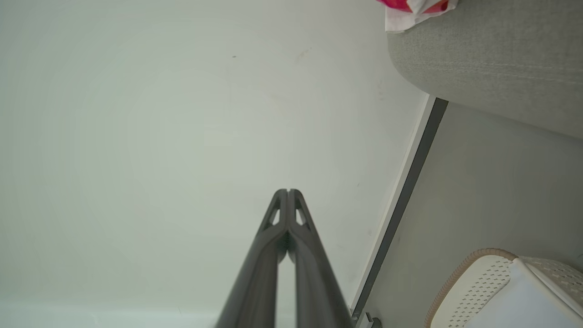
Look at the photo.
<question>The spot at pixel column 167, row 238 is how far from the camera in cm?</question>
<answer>78.2 centimetres</answer>
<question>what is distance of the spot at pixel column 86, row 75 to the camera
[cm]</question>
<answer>51.9 centimetres</answer>
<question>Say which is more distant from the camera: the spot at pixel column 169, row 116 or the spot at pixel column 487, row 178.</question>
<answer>The spot at pixel column 169, row 116</answer>
